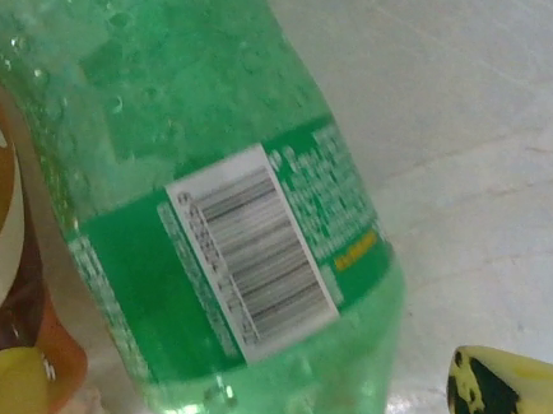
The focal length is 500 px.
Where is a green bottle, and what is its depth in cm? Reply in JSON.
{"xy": [217, 218], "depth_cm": 7.9}
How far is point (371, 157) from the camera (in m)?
0.137
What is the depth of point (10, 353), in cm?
8.6
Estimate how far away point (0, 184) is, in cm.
10.7
